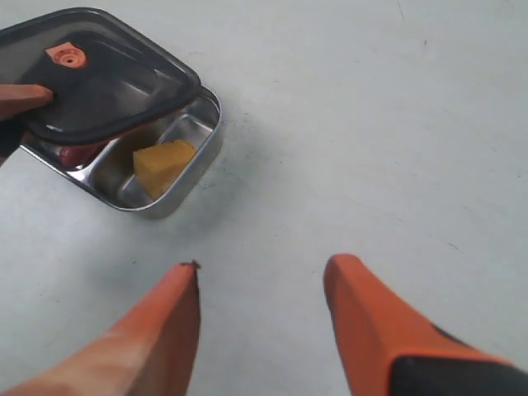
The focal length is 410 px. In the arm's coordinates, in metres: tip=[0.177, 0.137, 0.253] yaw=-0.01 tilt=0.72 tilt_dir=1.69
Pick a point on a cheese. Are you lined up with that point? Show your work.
Cheese: pixel (162, 162)
Where the gripper would land if lowered vertically: (288, 324)
Offset right in the image ~ -0.126 m
Offset up in the image ~ 0.150 m
Image right, in the arm's axes = (cos(yaw), sin(yaw)) = (cos(-0.01), sin(-0.01)) = (1.000, -0.010)
Image up, in the arm's axes = (-sin(yaw), cos(yaw)) = (0.010, 1.000)
Move = offset right * image right + offset up * image up = -0.126 * (1.000, -0.010) + 0.150 * (0.010, 1.000) = (-0.124, 0.151) m
Goal = tip + move = (0.177, 0.137) + (-0.124, 0.151) = (0.053, 0.288) m
Length of the move = sqrt((-0.124)**2 + 0.151**2) = 0.195 m
Lined up (within 0.02 m)? 0.195 >= 0.02, so no
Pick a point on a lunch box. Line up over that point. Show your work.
Lunch box: pixel (194, 161)
Where the gripper would land if lowered vertically: (288, 324)
Offset right in the image ~ -0.086 m
Offset up in the image ~ 0.141 m
Image right, in the arm's axes = (cos(yaw), sin(yaw)) = (cos(-0.01), sin(-0.01)) = (1.000, -0.010)
Image up, in the arm's axes = (-sin(yaw), cos(yaw)) = (0.010, 1.000)
Move = offset right * image right + offset up * image up = -0.086 * (1.000, -0.010) + 0.141 * (0.010, 1.000) = (-0.085, 0.142) m
Goal = tip + move = (0.177, 0.137) + (-0.085, 0.142) = (0.092, 0.279) m
Length of the move = sqrt((-0.085)**2 + 0.142**2) = 0.165 m
Already lined up (within 0.02 m)? 0.165 >= 0.02, so no
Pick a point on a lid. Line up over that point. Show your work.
Lid: pixel (100, 79)
Where the gripper would land if lowered vertically: (288, 324)
Offset right in the image ~ -0.134 m
Offset up in the image ~ 0.164 m
Image right, in the arm's axes = (cos(yaw), sin(yaw)) = (cos(-0.01), sin(-0.01)) = (1.000, -0.010)
Image up, in the arm's axes = (-sin(yaw), cos(yaw)) = (0.010, 1.000)
Move = offset right * image right + offset up * image up = -0.134 * (1.000, -0.010) + 0.164 * (0.010, 1.000) = (-0.132, 0.165) m
Goal = tip + move = (0.177, 0.137) + (-0.132, 0.165) = (0.045, 0.302) m
Length of the move = sqrt((-0.132)**2 + 0.165**2) = 0.211 m
Already lined up (within 0.02 m)? 0.211 >= 0.02, so no
